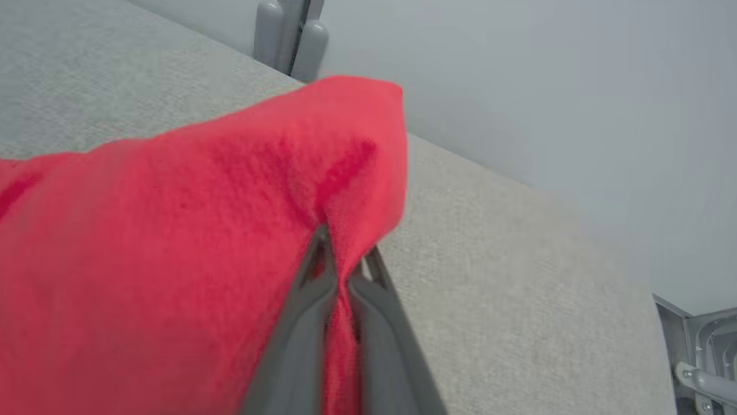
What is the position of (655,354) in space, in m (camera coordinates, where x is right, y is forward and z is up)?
(0.223, 0.280, -0.114)

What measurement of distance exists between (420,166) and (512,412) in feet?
0.56

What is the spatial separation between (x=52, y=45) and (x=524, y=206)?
0.36 meters

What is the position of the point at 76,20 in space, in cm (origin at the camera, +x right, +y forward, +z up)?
(-20.0, 22.8, 12.9)

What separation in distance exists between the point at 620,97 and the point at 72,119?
0.60m

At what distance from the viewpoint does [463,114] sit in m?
0.58

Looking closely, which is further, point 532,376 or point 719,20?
point 719,20

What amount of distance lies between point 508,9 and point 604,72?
0.15 metres

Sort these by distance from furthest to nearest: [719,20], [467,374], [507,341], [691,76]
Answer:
[691,76] > [719,20] > [507,341] > [467,374]

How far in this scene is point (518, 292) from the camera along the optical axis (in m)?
0.25

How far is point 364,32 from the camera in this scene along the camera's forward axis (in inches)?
20.09

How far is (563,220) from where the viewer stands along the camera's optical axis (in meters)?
0.31

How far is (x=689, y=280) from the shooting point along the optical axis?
755 mm

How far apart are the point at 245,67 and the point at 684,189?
2.215 feet

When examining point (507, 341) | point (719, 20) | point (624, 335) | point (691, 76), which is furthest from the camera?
point (691, 76)

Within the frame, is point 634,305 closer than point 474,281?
No

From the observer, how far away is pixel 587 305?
27.1 cm

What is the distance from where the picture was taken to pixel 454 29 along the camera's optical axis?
477 millimetres

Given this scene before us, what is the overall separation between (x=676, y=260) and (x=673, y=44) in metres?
0.48

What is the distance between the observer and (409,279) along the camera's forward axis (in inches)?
8.68

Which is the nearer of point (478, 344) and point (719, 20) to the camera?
point (478, 344)

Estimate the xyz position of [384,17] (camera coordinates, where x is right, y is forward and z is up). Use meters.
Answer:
(0.021, 0.486, 0.257)

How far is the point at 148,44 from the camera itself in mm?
242
